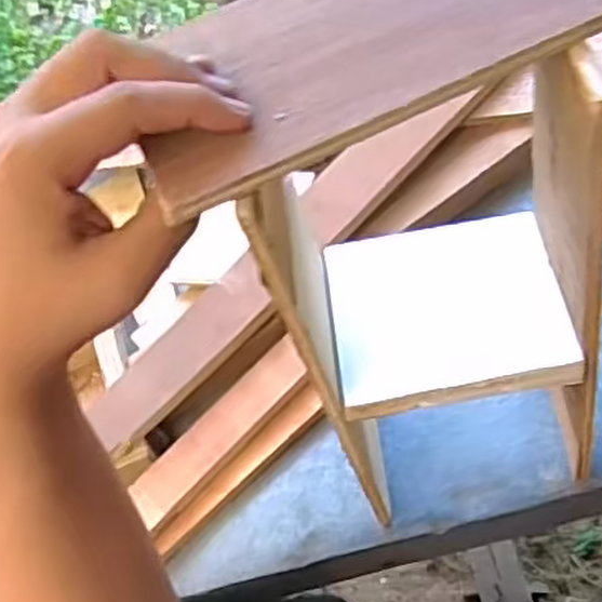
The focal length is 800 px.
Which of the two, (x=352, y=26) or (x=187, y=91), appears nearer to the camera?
(x=187, y=91)

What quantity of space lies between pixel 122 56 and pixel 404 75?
0.366ft

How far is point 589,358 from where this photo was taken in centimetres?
42.2

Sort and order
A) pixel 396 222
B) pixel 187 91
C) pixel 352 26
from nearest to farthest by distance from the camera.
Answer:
pixel 187 91 → pixel 352 26 → pixel 396 222

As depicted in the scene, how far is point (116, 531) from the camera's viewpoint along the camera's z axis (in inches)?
14.11

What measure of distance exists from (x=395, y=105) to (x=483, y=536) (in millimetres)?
356

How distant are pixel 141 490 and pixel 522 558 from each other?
642 mm

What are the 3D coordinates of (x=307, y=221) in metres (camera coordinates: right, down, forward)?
(0.007, -0.064, 0.673)

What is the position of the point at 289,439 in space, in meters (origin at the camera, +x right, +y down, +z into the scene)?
(-0.009, 0.108, 0.616)

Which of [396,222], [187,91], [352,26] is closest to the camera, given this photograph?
[187,91]

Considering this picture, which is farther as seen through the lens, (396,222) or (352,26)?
(396,222)

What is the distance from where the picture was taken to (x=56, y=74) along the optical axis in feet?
1.07

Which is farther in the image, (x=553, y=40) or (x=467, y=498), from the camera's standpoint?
(x=467, y=498)

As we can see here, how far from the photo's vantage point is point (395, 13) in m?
0.36

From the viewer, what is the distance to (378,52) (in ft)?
1.14

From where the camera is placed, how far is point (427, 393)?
0.43 metres

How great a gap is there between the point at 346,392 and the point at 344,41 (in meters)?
0.18

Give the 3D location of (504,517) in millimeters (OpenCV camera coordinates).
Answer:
(142, 151, 542)

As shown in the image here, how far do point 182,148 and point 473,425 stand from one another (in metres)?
0.35

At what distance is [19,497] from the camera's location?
0.34 meters

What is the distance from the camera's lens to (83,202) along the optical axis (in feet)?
1.05

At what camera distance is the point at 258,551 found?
0.57 metres

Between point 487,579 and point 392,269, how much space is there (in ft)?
2.04
